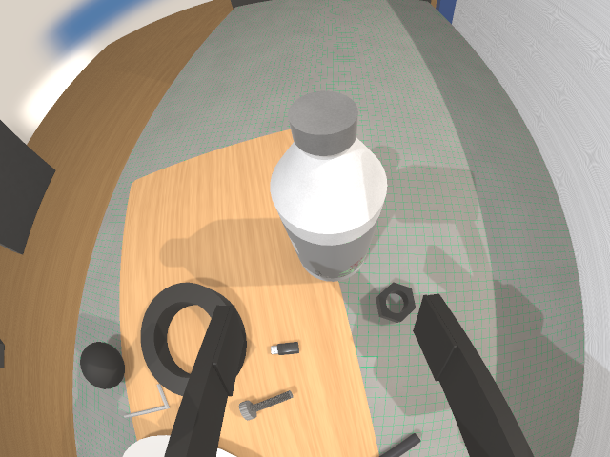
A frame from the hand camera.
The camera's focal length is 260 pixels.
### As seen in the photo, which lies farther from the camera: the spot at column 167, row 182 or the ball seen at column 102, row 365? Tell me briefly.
Probably the spot at column 167, row 182.

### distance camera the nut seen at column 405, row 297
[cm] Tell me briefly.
Depth: 21.6cm.

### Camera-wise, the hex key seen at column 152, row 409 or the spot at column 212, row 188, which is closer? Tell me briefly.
It's the hex key seen at column 152, row 409.

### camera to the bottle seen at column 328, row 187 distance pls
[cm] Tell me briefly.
Roughly 11.9cm.

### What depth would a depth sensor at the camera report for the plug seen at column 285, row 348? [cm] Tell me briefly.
21.3cm, roughly.

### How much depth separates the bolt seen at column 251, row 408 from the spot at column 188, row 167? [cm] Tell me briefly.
The gap is 14.1cm.

